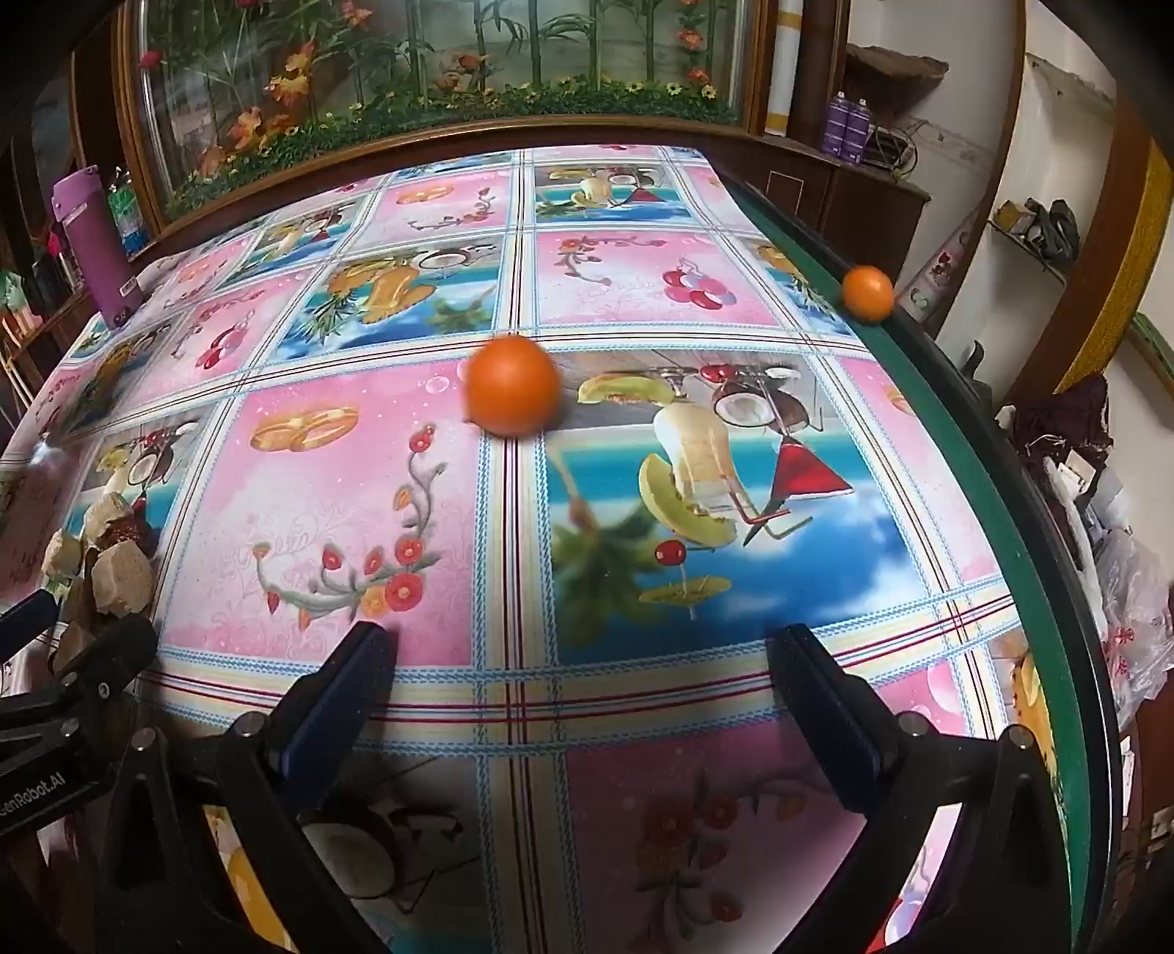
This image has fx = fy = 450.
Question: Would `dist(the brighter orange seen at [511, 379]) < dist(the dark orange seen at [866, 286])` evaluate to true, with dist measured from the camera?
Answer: yes

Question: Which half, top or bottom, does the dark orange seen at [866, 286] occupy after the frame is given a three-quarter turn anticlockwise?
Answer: bottom

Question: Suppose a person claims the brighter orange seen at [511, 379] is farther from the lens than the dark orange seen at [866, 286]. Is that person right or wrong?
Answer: wrong

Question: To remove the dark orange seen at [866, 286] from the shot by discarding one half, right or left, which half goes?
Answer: right

